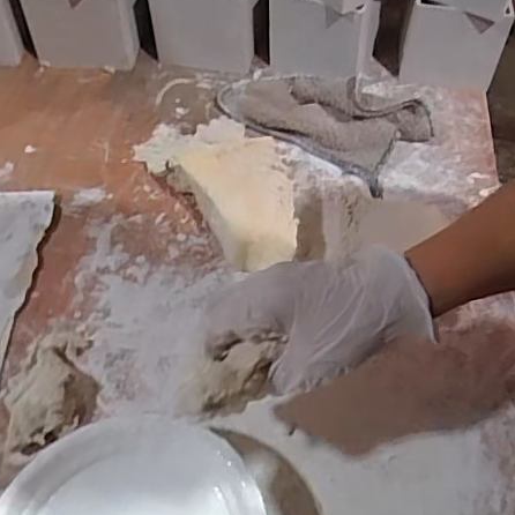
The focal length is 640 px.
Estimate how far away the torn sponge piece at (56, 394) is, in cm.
49.5
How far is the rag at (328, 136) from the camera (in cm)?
69.8
